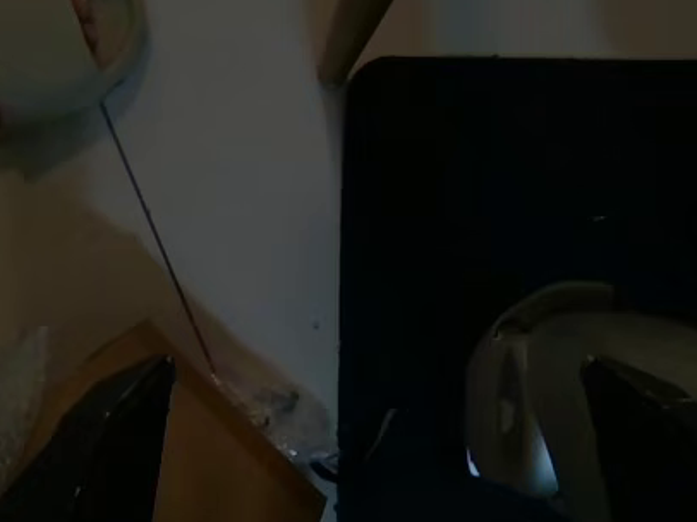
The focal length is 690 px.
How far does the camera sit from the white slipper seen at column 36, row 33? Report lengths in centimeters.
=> 55.9
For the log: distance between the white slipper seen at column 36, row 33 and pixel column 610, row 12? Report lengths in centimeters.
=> 50.1
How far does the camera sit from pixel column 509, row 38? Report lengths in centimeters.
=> 66.3
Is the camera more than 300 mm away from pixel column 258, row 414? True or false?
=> true
